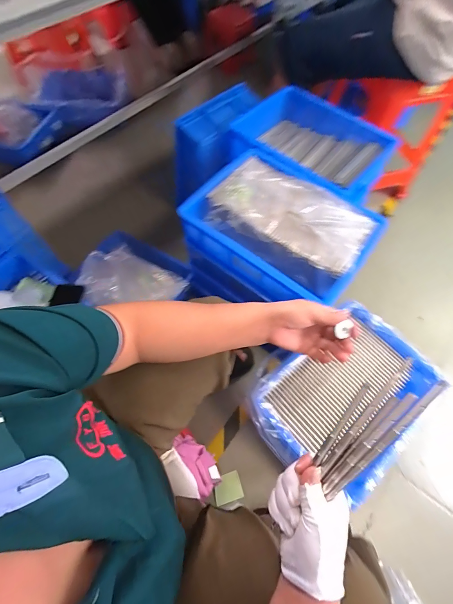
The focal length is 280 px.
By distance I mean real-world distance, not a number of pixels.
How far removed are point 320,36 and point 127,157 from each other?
2.850ft

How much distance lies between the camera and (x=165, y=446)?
50.8 centimetres

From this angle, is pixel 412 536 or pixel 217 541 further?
pixel 412 536

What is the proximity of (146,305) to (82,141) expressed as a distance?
42.72 inches

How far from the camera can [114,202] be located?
124.7 cm

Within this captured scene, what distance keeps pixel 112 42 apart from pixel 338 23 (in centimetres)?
139.3

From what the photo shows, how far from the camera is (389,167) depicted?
3.706 ft

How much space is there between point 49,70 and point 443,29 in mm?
1570

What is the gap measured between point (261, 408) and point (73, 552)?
481 millimetres

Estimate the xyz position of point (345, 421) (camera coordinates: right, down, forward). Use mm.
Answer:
(136, 136, 317)

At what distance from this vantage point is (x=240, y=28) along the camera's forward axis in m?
1.653

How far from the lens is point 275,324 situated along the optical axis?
407 millimetres

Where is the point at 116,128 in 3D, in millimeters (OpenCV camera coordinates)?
(-491, -774, 1239)

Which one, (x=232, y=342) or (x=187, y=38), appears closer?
(x=232, y=342)

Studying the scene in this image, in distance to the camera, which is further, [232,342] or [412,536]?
[412,536]

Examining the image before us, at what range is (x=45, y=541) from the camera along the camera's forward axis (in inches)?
6.85

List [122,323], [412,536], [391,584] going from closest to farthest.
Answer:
[122,323]
[391,584]
[412,536]

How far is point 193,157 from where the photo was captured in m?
0.876

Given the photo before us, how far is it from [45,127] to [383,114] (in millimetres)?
1367

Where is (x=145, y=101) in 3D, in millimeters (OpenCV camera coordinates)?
(-373, -925, 1284)

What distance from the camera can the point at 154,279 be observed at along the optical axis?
2.890 ft

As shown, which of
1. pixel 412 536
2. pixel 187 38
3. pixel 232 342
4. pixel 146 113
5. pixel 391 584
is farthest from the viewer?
pixel 187 38

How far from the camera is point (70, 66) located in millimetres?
1315
